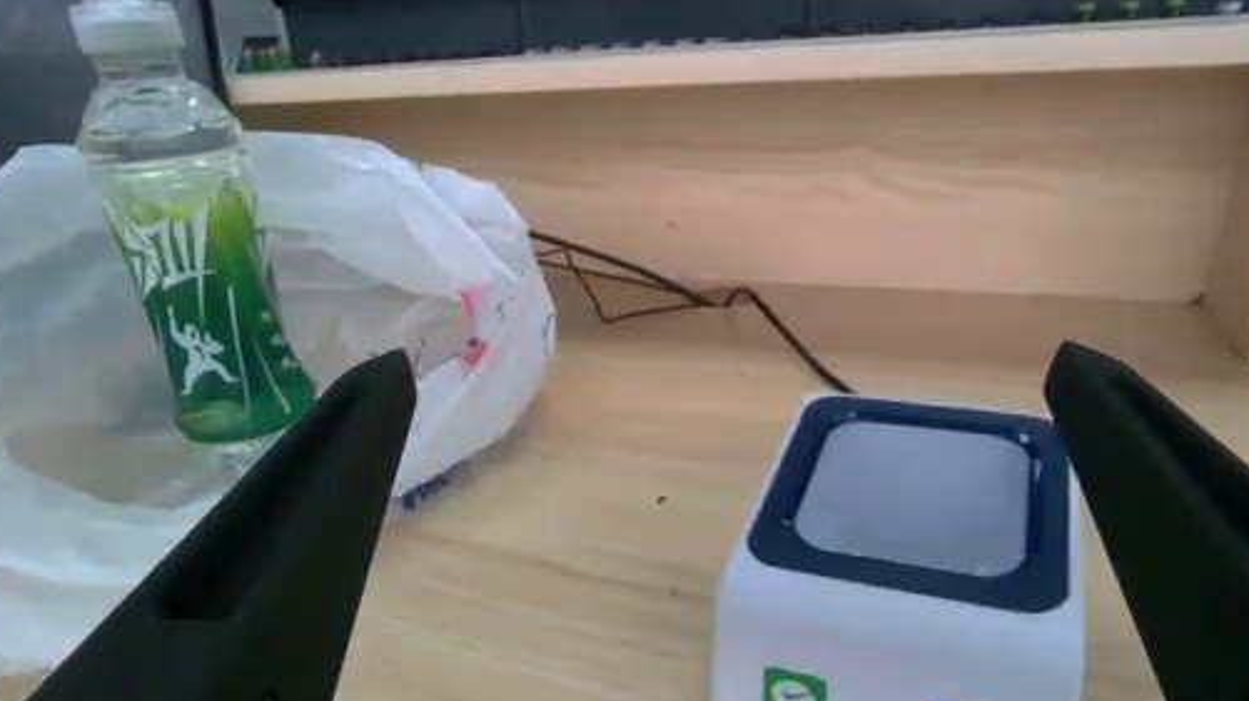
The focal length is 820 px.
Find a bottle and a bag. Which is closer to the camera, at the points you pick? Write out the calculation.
Bottle: at (183, 233), depth ≈ 37.9 cm
Bag: at (33, 507), depth ≈ 34.1 cm
Comparison: 34.1 < 37.9
Answer: bag
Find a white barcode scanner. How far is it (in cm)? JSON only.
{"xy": [906, 607], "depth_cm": 21.3}
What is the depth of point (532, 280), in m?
0.45
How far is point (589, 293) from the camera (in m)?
0.64
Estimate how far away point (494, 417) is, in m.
0.40
